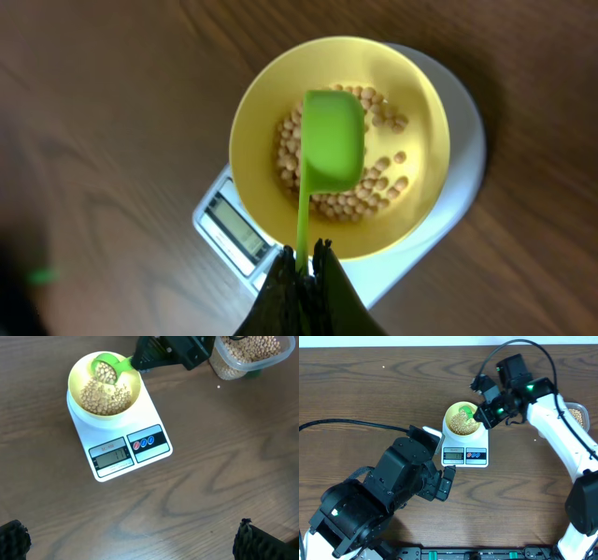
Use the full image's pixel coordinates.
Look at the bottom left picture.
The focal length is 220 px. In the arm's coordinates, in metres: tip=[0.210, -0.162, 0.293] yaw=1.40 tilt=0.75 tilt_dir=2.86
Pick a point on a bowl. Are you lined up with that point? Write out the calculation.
Bowl: pixel (77, 386)
Going straight down, the gripper lands at: (114, 527)
Error right in the image ~ -0.071 m
Error up in the image ~ 0.228 m
Image right, in the arm's axes = (cos(yaw), sin(yaw)) = (cos(1.40), sin(1.40)) = (0.170, 0.985)
Image up, in the arm's axes = (-sin(yaw), cos(yaw)) = (-0.985, 0.170)
Move = error right * image right + error up * image up = -0.071 * (0.170, 0.985) + 0.228 * (-0.985, 0.170) = (-0.237, -0.031) m
Goal = tip + move = (0.210, -0.162) + (-0.237, -0.031) = (-0.027, -0.193) m
Length of the move = sqrt((-0.237)**2 + (-0.031)**2) = 0.239 m
Lined up (within 0.02 m)? 0.239 >= 0.02, so no
